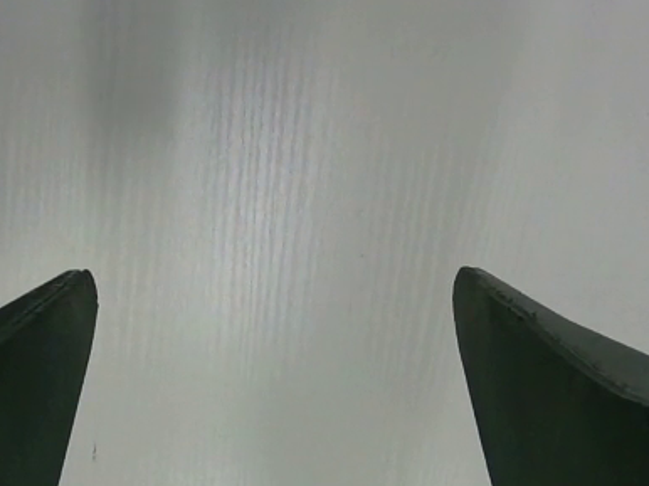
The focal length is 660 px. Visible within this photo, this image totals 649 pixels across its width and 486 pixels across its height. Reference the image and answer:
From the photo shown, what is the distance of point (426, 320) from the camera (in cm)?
29.2

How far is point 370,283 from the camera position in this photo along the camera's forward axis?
0.889ft

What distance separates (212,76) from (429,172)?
9.8 centimetres

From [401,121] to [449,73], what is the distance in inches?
1.05

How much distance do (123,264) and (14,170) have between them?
0.049 metres

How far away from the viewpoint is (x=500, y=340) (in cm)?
12.3

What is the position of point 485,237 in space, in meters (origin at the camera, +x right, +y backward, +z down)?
(0.069, -0.290, -0.003)

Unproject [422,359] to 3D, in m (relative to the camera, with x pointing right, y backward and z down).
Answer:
(0.043, -0.299, 0.051)

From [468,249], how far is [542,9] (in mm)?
101

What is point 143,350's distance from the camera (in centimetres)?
23.7

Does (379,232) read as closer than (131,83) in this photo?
No

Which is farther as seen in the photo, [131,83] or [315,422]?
[315,422]

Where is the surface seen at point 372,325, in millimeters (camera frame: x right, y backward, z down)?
(19, -279, 34)

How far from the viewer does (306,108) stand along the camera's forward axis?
23.0 cm

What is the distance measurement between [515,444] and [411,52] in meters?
0.160

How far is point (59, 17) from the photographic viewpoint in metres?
0.184

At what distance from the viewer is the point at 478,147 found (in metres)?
0.270

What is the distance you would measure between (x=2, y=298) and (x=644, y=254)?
0.295 m

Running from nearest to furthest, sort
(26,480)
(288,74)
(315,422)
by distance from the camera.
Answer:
(26,480)
(288,74)
(315,422)

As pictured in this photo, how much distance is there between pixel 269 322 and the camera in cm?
25.6

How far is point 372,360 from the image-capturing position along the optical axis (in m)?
0.286

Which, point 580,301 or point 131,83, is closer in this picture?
point 131,83

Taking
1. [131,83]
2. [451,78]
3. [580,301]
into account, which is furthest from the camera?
[580,301]
